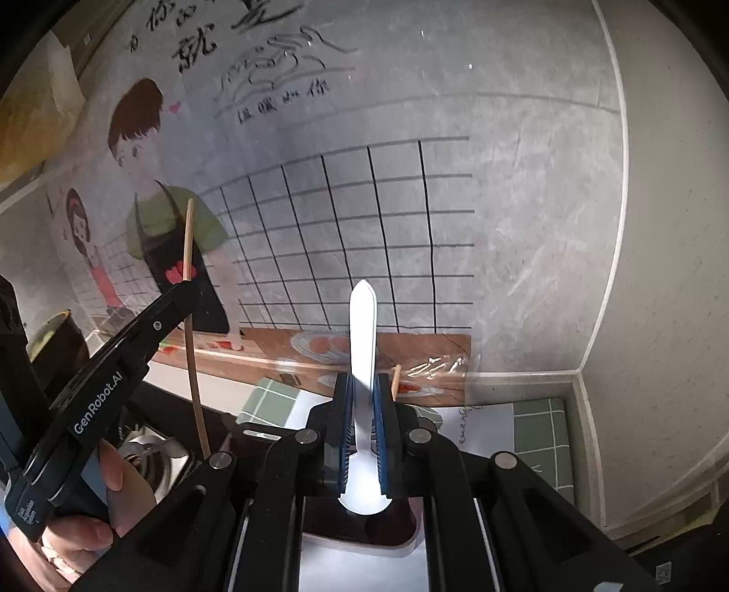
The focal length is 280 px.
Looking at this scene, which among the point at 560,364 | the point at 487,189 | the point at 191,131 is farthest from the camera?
the point at 560,364

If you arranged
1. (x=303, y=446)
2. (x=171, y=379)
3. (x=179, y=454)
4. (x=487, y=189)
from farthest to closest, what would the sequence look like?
1. (x=171, y=379)
2. (x=179, y=454)
3. (x=487, y=189)
4. (x=303, y=446)

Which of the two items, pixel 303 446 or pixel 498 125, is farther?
pixel 498 125

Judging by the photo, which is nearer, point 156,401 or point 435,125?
point 435,125

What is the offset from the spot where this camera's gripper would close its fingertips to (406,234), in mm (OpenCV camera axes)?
(36, -101, 105)

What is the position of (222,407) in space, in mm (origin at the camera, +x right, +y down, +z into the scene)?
(-234, 163, 403)

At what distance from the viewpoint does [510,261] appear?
0.220 meters

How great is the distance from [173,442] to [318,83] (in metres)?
0.452

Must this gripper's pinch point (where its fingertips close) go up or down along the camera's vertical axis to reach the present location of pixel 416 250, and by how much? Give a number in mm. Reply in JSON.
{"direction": "up", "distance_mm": 88}

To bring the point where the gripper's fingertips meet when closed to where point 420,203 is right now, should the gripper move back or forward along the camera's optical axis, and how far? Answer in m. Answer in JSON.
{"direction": "forward", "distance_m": 0.085}

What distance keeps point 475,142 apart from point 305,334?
0.280 meters

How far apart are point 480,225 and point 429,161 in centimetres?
6.7

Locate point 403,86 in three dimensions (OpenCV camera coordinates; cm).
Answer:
(3.0, -16.5, 15.8)

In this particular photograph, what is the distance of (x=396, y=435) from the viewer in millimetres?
80

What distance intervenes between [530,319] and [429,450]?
0.234 metres

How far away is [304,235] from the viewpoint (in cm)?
26.0

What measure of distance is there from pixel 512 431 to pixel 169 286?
527 millimetres

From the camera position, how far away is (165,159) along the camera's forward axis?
0.781ft

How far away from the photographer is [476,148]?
0.570ft

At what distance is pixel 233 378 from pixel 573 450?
0.516 m

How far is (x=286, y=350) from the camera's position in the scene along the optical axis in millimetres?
374

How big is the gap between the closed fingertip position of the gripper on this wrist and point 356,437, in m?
0.025

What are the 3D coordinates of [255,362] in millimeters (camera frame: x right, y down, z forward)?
(-168, 83, 408)

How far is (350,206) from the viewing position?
9.10 inches

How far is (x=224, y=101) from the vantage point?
188 millimetres

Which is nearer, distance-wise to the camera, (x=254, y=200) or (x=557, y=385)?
(x=254, y=200)

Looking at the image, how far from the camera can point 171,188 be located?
262 millimetres
